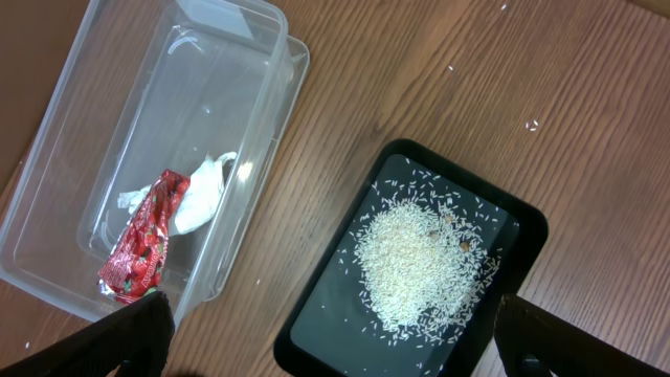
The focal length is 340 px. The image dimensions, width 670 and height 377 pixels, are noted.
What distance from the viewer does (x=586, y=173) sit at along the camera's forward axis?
371 mm

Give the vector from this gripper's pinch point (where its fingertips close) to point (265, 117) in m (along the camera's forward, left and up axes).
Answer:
(0.247, 0.067, 0.104)

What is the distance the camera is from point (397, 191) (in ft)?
1.253

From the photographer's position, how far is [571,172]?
372 mm

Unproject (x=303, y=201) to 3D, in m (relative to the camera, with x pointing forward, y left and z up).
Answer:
(0.392, 0.034, -0.017)

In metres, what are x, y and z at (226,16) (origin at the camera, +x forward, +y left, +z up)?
(0.342, 0.107, 0.173)

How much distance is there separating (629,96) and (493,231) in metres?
0.212

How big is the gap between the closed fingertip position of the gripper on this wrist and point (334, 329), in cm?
31.3

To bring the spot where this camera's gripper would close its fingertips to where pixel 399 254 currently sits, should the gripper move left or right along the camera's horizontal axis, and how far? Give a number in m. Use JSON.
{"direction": "right", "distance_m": 0.075}

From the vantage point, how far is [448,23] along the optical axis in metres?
0.388

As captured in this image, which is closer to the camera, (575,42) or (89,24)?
(89,24)

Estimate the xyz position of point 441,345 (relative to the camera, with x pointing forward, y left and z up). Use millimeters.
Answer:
(373, -120, -175)

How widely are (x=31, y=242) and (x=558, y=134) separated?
1.824 feet

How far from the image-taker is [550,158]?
0.374 metres

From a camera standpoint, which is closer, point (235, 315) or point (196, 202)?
point (196, 202)

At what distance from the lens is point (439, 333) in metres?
0.373

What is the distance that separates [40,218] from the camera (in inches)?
12.90

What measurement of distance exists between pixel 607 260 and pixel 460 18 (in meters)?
0.314

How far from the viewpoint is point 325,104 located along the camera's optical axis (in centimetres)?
39.4

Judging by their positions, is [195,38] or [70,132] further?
[195,38]

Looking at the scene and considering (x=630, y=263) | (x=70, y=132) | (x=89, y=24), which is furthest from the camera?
(x=630, y=263)

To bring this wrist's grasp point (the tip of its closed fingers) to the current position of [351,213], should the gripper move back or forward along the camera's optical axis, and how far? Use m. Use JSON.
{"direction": "forward", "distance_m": 0.290}

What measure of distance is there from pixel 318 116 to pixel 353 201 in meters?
0.106

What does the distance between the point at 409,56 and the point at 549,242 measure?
10.23 inches

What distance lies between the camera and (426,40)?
389 mm

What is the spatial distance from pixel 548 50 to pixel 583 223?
19.7cm

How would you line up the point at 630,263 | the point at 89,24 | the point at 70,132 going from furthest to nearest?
the point at 630,263
the point at 70,132
the point at 89,24
